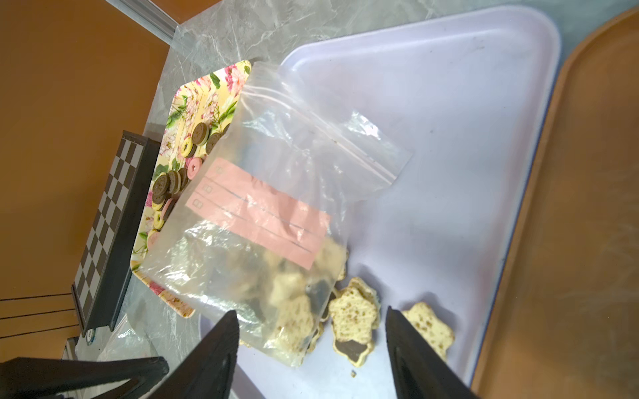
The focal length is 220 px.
Q1. To back off from the wooden tray at (x=560, y=348), should the gripper slide right or left?
A1. left

Q2. Is the robot hand farther right than the ziploc bag at (x=249, y=251)? Yes or no?
A2. yes

Q3. If the wooden tray at (x=560, y=348) stays put, which way does the floral tray at (x=205, y=100) go to reach it, right or left?
A3. right

Q4. in the picture, is the wooden tray at (x=560, y=348) down or up relative to the ziploc bag at (x=249, y=251)?
A4. down

Q5. Depth from the camera, the floral tray at (x=205, y=100) as reference: is the wooden tray at (x=560, y=348) farther or closer?
A5. closer

